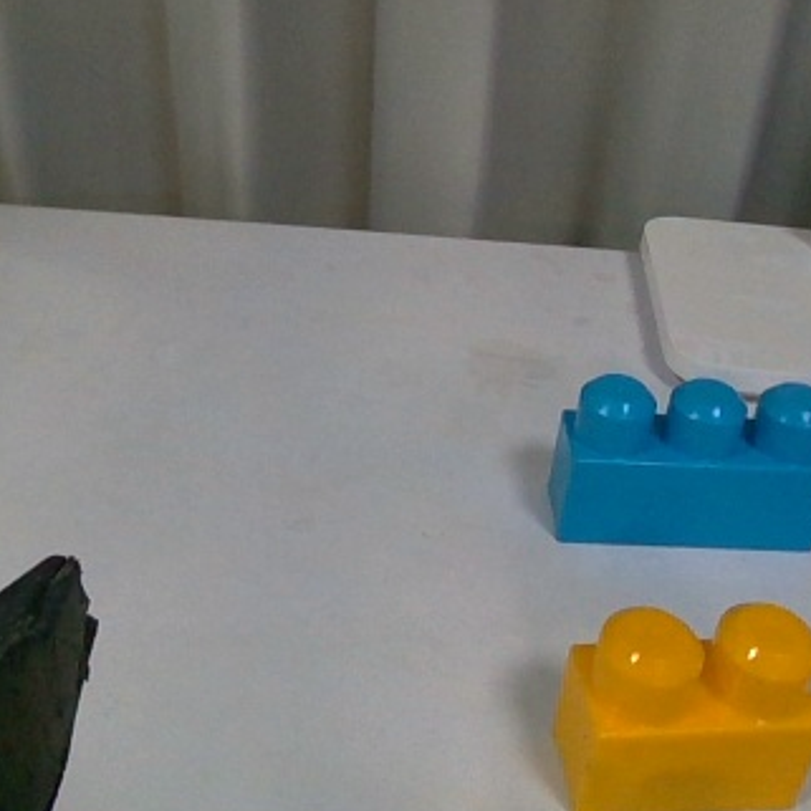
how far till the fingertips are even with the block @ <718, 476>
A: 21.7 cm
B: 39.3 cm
A
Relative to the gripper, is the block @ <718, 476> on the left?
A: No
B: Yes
A
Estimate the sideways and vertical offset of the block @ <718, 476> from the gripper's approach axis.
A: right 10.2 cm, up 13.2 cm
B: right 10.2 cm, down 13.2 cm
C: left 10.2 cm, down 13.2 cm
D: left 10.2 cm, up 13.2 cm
B
